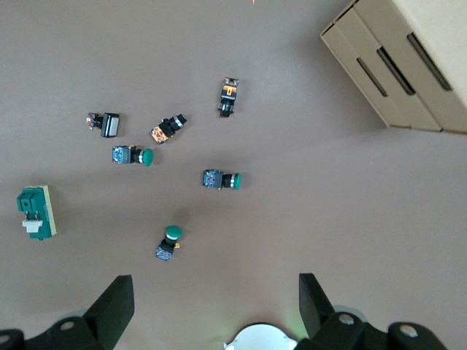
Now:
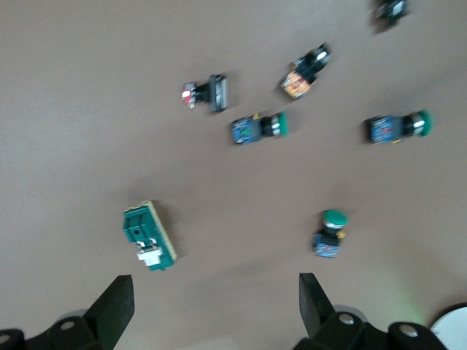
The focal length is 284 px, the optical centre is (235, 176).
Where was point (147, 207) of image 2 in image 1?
[42, 189]
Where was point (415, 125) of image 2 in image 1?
[231, 181]
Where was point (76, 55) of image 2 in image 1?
[22, 73]
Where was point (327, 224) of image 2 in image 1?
[167, 235]
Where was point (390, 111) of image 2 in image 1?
[221, 168]
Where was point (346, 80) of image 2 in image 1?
[196, 141]
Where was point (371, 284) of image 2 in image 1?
[196, 292]
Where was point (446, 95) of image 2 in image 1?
[257, 168]
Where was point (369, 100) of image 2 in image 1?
[209, 158]
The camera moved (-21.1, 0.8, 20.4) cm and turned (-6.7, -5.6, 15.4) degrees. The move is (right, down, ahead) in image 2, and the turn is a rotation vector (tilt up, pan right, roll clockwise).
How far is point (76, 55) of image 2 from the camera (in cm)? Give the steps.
Match in image 1: (22, 73)
Lens distortion: small
Corrected for the turn = (22, 73) rotated by (6.7, 5.6, -15.4) degrees = (33, 99)
Parallax in y = 99 - 55 = 44 px
Pixels from centre = 99 - 176 = -77 px
Depth = (focal length * move down - pixels from centre * move ahead) / parallax = (284 * 0.8 - (-77) * 20.4) / 44 = (227.2 - (-1570.8)) / 44 = 1798 / 44 = 40.9 cm
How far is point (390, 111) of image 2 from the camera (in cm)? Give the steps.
Match in image 1: (221, 168)
Lens distortion: small
Corrected for the turn = (221, 168) rotated by (6.7, 5.6, -15.4) degrees = (242, 135)
Parallax in x = 242 - 390 = -148 px
Pixels from centre = 242 - 235 = 7 px
Depth = (focal length * move right - pixels from centre * move ahead) / parallax = (284 * (-21.1) - 7 * 20.4) / (-148) = (-5992.4 - 142.8) / (-148) = -6135.2 / (-148) = 41.5 cm
